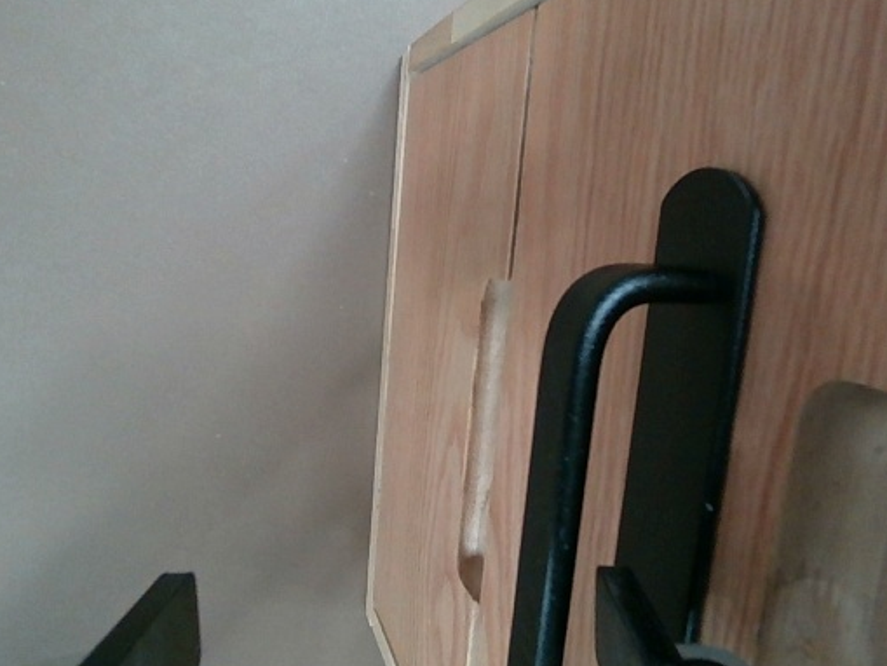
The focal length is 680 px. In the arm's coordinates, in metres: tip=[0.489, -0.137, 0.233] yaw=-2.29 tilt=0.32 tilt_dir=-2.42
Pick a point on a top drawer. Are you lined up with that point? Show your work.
Top drawer: pixel (718, 156)
Where the gripper would land: (290, 350)
Offset right in the picture ~ 0.066 m
Offset up in the picture ~ 0.092 m
Picture right, in the arm's axes = (cos(yaw), sin(yaw)) = (cos(-2.29), sin(-2.29)) = (-0.659, -0.752)
Picture up, in the arm's axes = (-sin(yaw), cos(yaw)) = (0.752, -0.659)
Move = offset right * picture right + offset up * picture up = 0.066 * (-0.659, -0.752) + 0.092 * (0.752, -0.659) = (0.026, -0.110) m
Target = tip + move = (0.489, -0.137) + (0.026, -0.110) = (0.515, -0.247) m
Length of the move = sqrt(0.026**2 + (-0.110)**2) = 0.113 m
Lined up (within 0.02 m)? 0.113 >= 0.02, so no
